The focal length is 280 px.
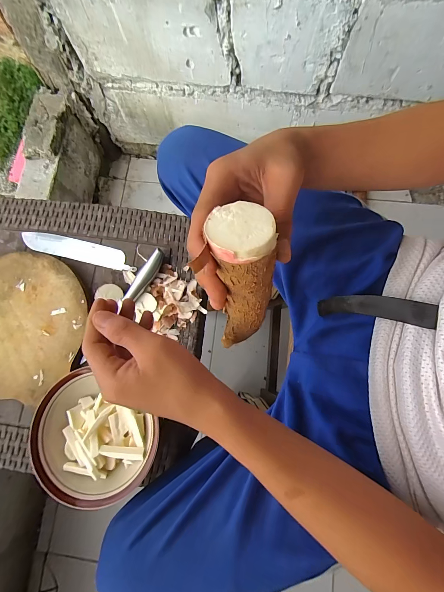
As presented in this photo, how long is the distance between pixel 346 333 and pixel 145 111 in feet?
2.92

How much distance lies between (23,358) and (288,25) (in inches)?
32.45

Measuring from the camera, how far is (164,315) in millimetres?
453

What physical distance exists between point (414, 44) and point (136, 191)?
853 mm

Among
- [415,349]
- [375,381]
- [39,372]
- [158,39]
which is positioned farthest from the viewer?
[158,39]

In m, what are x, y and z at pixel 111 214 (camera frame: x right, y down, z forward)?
(-0.202, -0.148, 0.503)

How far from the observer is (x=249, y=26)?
59.9 centimetres

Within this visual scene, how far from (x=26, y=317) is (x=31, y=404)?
13.6cm

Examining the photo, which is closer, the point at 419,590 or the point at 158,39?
the point at 419,590

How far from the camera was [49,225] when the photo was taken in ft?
1.64

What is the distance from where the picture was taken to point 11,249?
1.600 feet

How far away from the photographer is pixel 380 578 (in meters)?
0.20

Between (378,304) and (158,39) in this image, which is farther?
(158,39)

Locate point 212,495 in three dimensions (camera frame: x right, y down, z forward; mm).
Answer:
(-10, 225, 311)

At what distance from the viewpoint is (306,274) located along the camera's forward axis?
0.35 m

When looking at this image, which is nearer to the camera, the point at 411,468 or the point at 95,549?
the point at 411,468

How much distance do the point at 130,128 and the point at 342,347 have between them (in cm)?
96.5

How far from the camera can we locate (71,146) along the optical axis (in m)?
0.82

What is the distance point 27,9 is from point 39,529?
1.29 m

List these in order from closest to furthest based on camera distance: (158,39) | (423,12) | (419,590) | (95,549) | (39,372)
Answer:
(419,590) < (39,372) < (423,12) < (158,39) < (95,549)

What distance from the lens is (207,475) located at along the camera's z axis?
0.33 metres

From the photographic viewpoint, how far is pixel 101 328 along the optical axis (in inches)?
8.66

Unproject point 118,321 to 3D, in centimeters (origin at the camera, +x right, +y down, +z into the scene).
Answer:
(-8.2, 2.0, 21.8)
